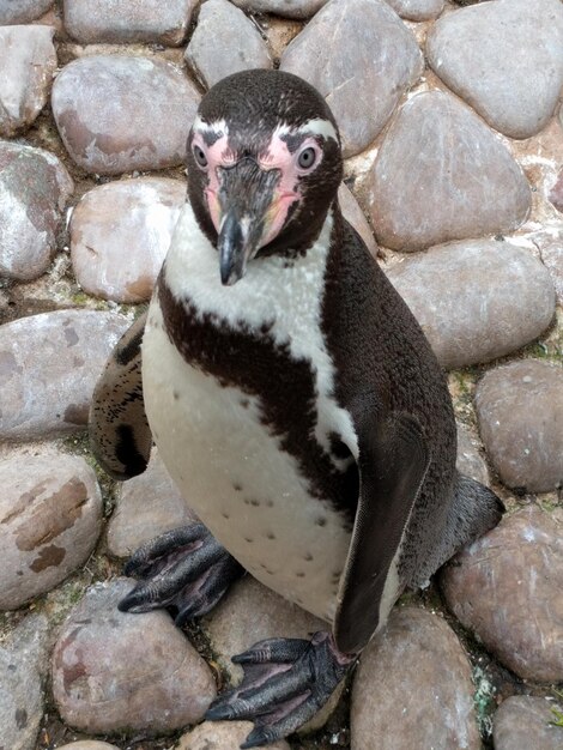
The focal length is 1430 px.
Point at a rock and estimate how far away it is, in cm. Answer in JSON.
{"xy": [476, 298], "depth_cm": 138.1}
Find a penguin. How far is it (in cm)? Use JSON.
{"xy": [283, 405], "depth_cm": 95.2}
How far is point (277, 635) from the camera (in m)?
1.208
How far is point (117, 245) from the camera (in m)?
1.389
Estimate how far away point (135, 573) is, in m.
1.218
